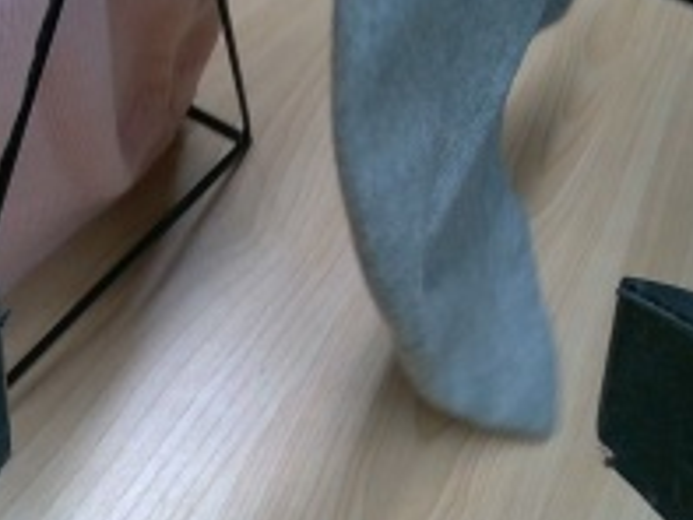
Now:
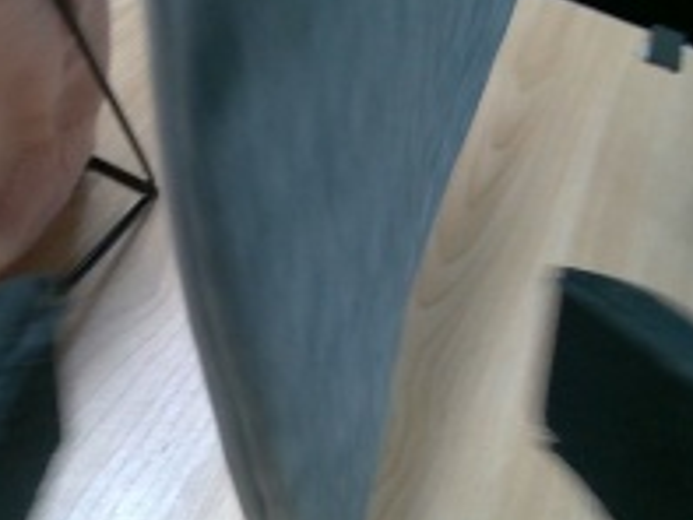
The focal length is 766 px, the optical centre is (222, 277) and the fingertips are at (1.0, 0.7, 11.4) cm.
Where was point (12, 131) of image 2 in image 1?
[139, 67]
